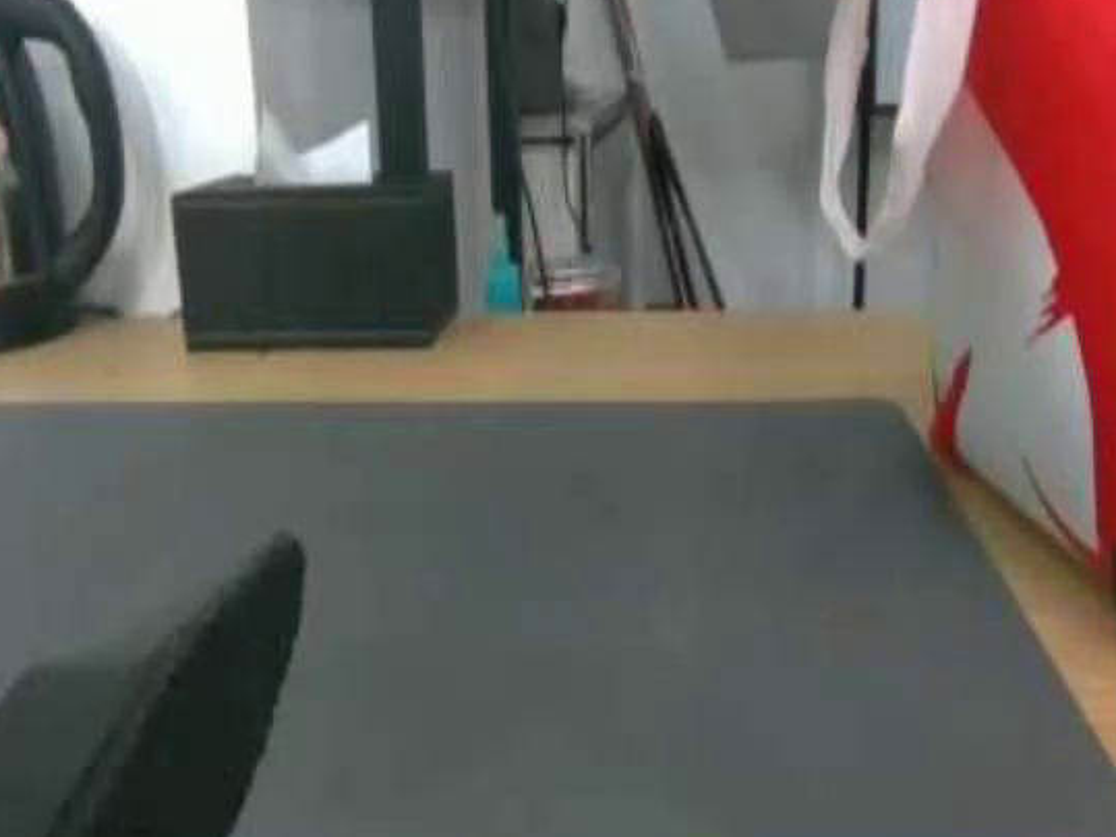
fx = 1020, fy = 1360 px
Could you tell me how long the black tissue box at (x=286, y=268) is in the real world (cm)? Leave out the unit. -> 21.7
